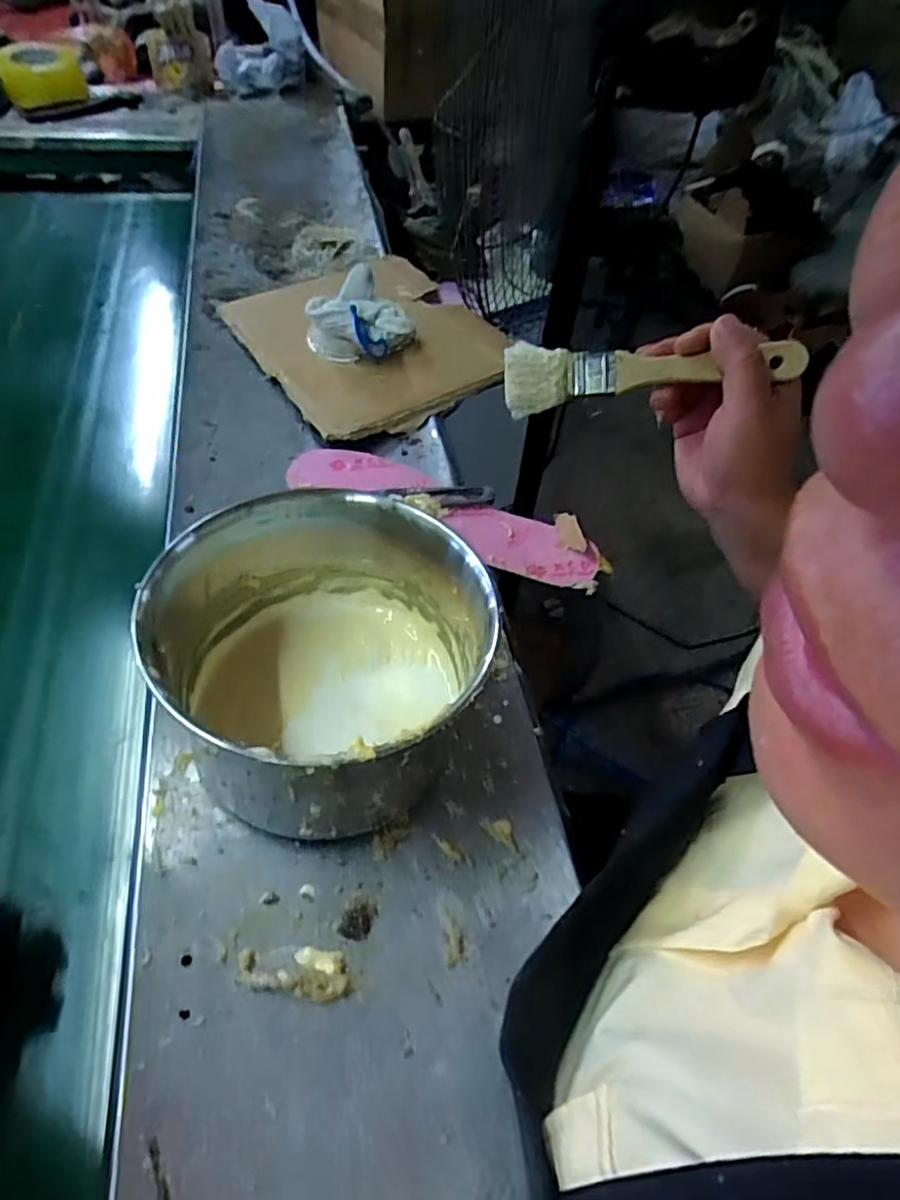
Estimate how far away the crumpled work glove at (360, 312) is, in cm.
63.0
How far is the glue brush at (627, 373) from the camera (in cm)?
36.9
